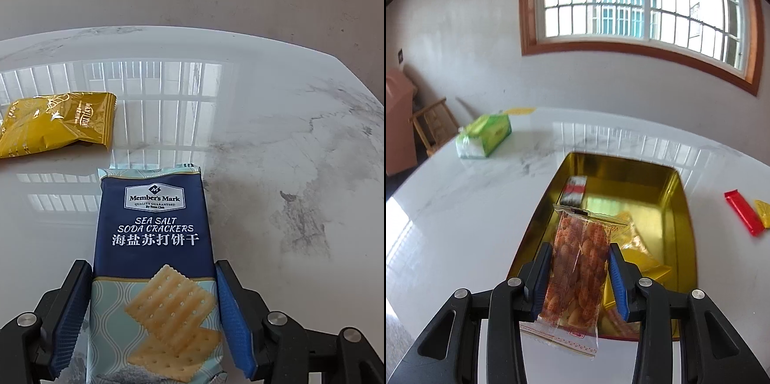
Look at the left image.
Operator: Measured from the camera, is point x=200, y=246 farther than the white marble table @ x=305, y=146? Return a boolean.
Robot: false
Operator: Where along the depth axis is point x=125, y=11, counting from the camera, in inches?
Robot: 32.2
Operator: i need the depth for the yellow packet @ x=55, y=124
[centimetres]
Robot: 16.4
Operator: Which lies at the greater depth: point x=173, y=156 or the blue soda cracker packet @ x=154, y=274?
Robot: point x=173, y=156
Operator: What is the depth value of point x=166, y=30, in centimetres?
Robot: 37.6
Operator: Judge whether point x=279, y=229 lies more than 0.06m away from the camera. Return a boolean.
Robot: true
